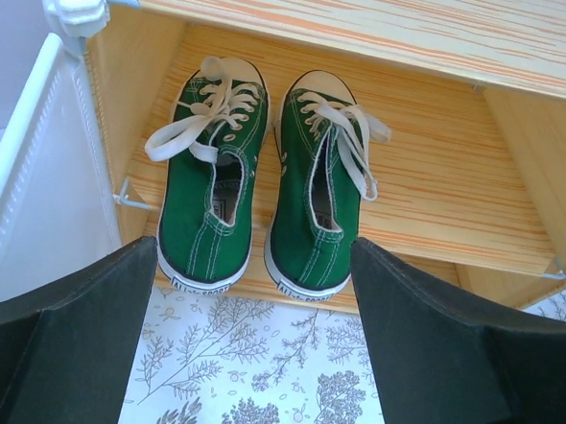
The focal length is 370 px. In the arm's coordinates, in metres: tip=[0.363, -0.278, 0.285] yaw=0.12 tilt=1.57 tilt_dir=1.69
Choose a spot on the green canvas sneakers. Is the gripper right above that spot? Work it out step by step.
Green canvas sneakers: pixel (200, 237)
Where the gripper would land: (196, 398)
Offset right in the image ≈ -0.019 m
Offset up in the image ≈ 0.049 m
Image right, in the arm's axes = (cos(yaw), sin(yaw)) = (cos(0.12), sin(0.12)) = (0.993, 0.120)
Image up, in the arm's axes = (-sin(yaw), cos(yaw)) = (-0.120, 0.993)
Move = offset right × image right + offset up × image up = -0.019 × (0.993, 0.120) + 0.049 × (-0.120, 0.993) = (-0.025, 0.046) m
New position = tip + move = (0.363, -0.278) + (-0.025, 0.046) = (0.338, -0.232) m
Length of the move = √((-0.025)² + 0.046²) = 0.052 m
Lined up (within 0.02 m)? 0.052 ≥ 0.02, so no
